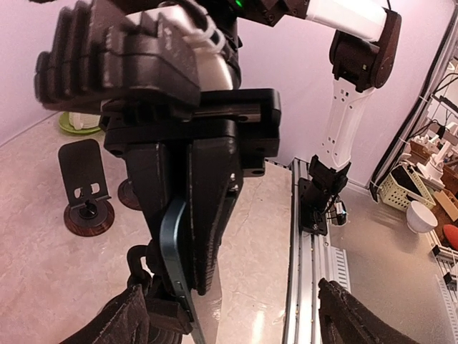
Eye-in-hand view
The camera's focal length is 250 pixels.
(1) left or right of the gripper, the phone?
Solution: That's left.
(2) Would a 1 centimetre advance of the TCP along its approach vector fall short of the phone? Return a boolean.
Solution: True
(3) My camera shows the phone; should I move up or down in this frame to point straight at it?
Solution: Looks like down.
